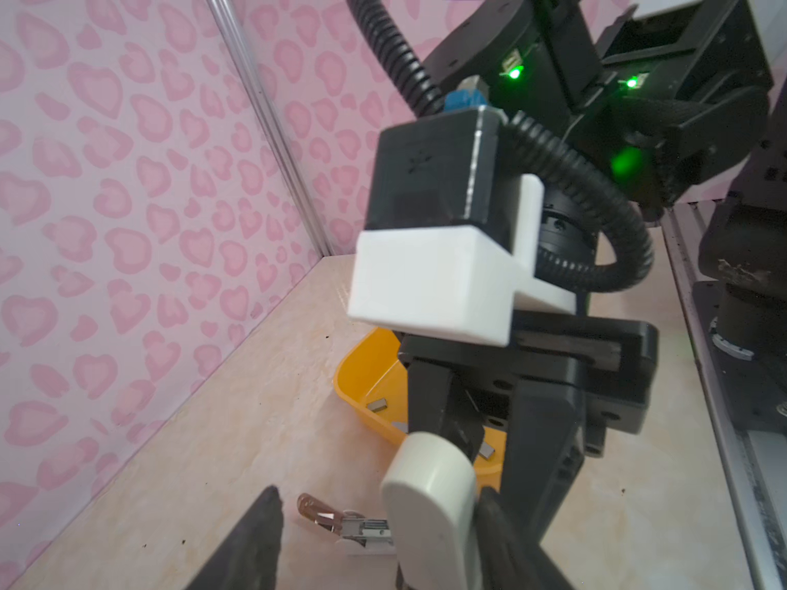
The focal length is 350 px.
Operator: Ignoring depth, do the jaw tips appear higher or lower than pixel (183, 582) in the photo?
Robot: The jaw tips are higher in the photo.
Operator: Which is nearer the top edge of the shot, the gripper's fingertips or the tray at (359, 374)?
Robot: The tray at (359, 374) is nearer the top of the shot than the gripper's fingertips.
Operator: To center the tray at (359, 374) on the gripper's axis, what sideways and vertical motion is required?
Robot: It's 1.7 cm left and 19.3 cm down in the gripper's frame.
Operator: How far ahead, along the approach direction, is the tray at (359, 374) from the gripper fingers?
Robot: About 31.3 cm.
